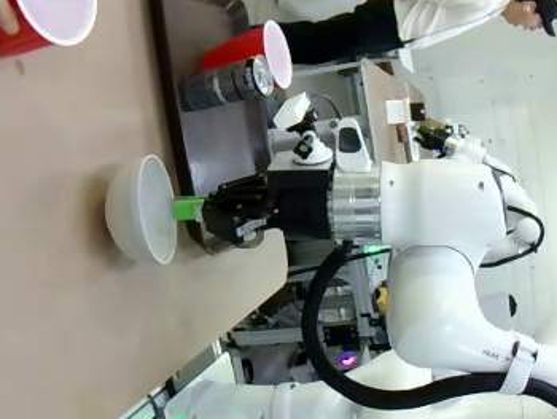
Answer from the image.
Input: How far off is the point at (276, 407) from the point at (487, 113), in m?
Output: I'd say 3.927 m.
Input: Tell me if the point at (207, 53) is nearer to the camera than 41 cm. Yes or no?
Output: No.
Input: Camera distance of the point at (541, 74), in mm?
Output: The point at (541, 74) sits about 4092 mm away.
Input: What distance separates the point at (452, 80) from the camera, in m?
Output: Looks like 4.313 m.
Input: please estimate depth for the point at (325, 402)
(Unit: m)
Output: The camera is 0.811 m from the point at (325, 402).
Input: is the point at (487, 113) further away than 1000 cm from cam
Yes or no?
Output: No.
